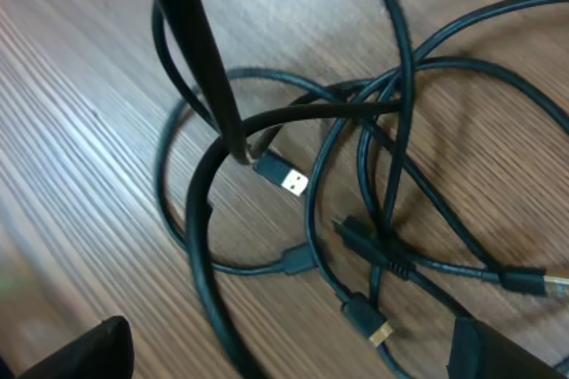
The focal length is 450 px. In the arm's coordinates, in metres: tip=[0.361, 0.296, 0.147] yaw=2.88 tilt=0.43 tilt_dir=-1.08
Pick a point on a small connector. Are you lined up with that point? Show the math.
Small connector: at (272, 166)
Spot straight below the gripper: (385, 210)
Gap right in the picture ≈ -0.066 m
Gap up in the picture ≈ 0.022 m
Picture right, in the arm's axes = (cos(yaw), sin(yaw)) = (cos(2.88), sin(2.88)) = (-0.966, 0.259)
Picture up, in the arm's axes = (-sin(yaw), cos(yaw)) = (-0.259, -0.966)
Move = gap right × picture right + gap up × picture up = -0.066 × (-0.966, 0.259) + 0.022 × (-0.259, -0.966) = (0.058, -0.038) m
Goal = tip + move = (0.361, 0.296) + (0.058, -0.038) = (0.419, 0.258) m
Distance to move = √(0.058² + (-0.038)²) = 0.069 m
Lined up (within 0.02 m)? 0.069 ≥ 0.02, so no
